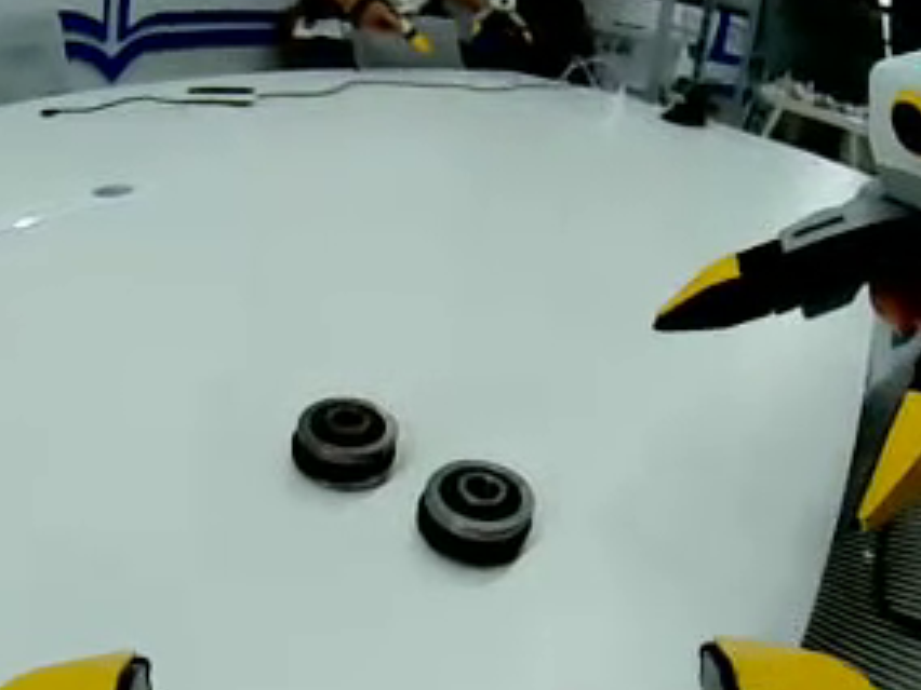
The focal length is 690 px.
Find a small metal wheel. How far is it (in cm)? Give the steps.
Pixel: (342, 435)
Edge pixels: (293, 443), (394, 443)
Size in pixels = 394 - 293 = 101 px
Real size ≈ 4.1 cm
Depth = focal length * real size / size in pixels = 690 * 4.1 / 101 = 28.0 cm
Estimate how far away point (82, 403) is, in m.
0.30
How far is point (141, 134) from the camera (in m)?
0.77
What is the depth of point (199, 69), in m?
2.48
